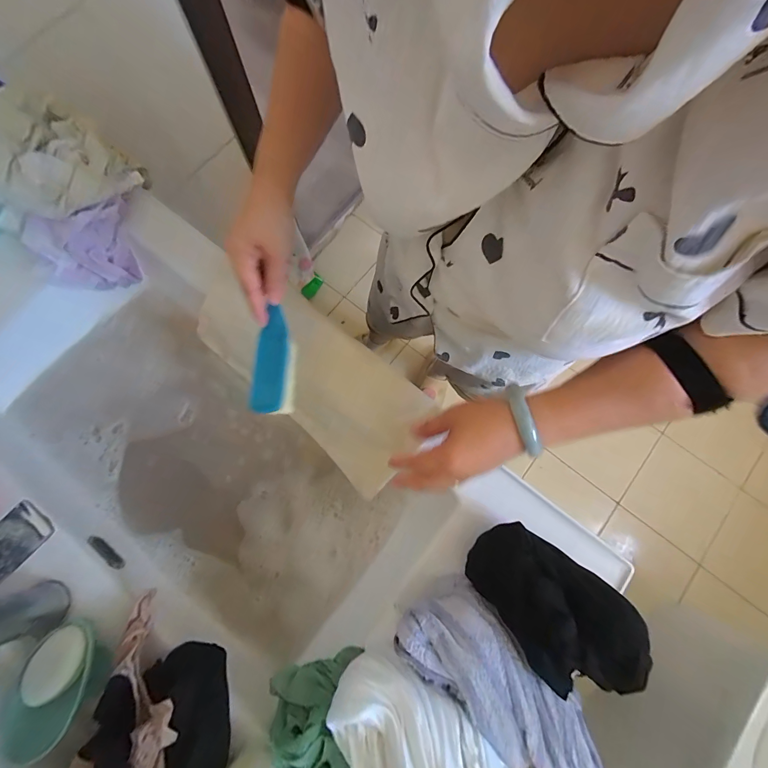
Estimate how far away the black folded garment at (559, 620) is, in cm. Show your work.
Endpoints: (482, 533), (640, 691)
True size ≈ 20.8 cm
Size in pixels = √((640 - 482)² + (691 - 533)²) = 223 px
Focal length ≈ 350 px
Depth = focal length × true size / size in pixels = 350 × 20.8 / 223 = 32.6 cm
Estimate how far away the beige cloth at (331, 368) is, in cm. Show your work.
Endpoints: (217, 276), (416, 449)
True size ≈ 35.3 cm
Size in pixels = √((416 - 217)² + (449 - 276)²) = 264 px
Depth = focal length × true size / size in pixels = 350 × 35.3 / 264 = 46.8 cm
